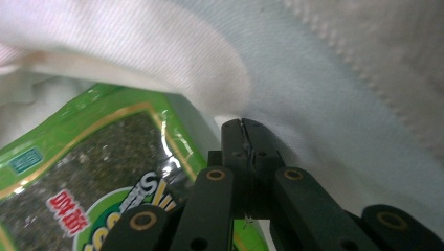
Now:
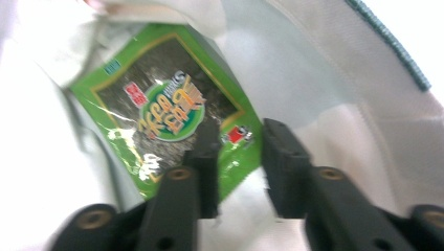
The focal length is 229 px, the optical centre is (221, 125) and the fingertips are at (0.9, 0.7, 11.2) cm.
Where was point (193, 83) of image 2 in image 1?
[169, 193]
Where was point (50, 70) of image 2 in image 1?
out of view
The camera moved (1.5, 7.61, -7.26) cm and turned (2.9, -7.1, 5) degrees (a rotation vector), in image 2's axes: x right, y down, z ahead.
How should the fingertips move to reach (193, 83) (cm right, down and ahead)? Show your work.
In image 1: (169, 193)
Lens distortion: small
Without the rotation = (169, 193) rotated by (-2.9, 7.1, -5) degrees = (204, 207)
Disparity in y = 207 - 83 = 124 px
Pixels from centre = 207 - 125 = 82 px
Depth = (focal length × move down - pixels from centre × move ahead) / disparity = (229 × 7.61 - 82 × (-7.26)) / 124 = (1742.69 - (-595.32)) / 124 = 2338.01 / 124 = 18.9 cm
Right of the camera = (x - centre x) × depth / focal length = (193 - 221) × 18.9 / 229 = -2.3 cm
Down from the camera = (y - centre y) × depth / focal length = (83 - 125) × 18.9 / 229 = -3.5 cm
From the fingertips = (right, down, depth) - fingertips = (-2.3, -3.5, 18.9) - (0.9, 0.7, 11.2) = (-3.2, -4.2, 7.7) cm
Between the fingers? no
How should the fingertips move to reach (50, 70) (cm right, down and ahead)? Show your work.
In image 1: out of view, so can't triangulate
Depth ≈ 17.4 cm
Right of the camera ≈ -13.2 cm
Down from the camera ≈ -4.2 cm
From the fingertips = (right, down, depth) - fingertips = (-13.2, -4.2, 17.4) - (0.9, 0.7, 11.2) = (-14.1, -4.9, 6.2) cm
Between the fingers? no
